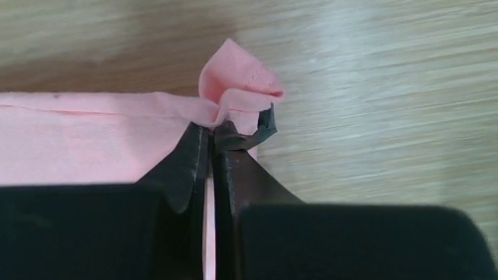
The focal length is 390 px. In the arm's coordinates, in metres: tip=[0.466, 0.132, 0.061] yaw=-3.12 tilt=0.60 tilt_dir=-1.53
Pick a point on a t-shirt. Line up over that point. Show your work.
T-shirt: pixel (29, 136)
Spot straight below the gripper: (213, 120)
Offset right in the picture: about -0.092 m
Offset up in the picture: about -0.020 m
Picture right, in the arm's axes = (cos(yaw), sin(yaw)) = (cos(-3.12), sin(-3.12)) = (-1.000, -0.022)
Picture up, in the arm's axes = (-sin(yaw), cos(yaw)) = (0.022, -1.000)
Move = offset right * picture right + offset up * picture up = -0.092 * (-1.000, -0.022) + (-0.020) * (0.022, -1.000) = (0.092, 0.022) m
Goal = tip + move = (0.466, 0.132) + (0.092, 0.022) = (0.558, 0.154) m
Length of the move = sqrt(0.092^2 + 0.022^2) = 0.095 m
Lined up already (within 0.02 m)? 0.095 >= 0.02, so no
